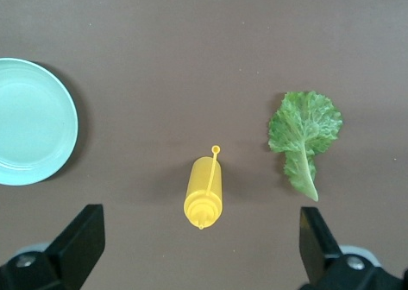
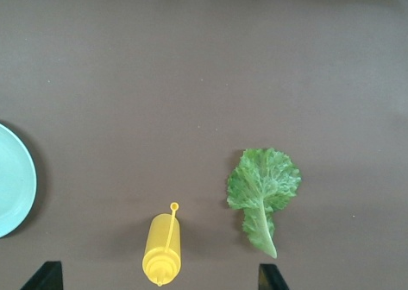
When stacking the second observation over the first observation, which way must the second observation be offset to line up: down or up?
up

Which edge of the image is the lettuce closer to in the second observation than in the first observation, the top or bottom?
bottom

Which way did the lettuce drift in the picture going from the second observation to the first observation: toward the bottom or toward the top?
toward the top

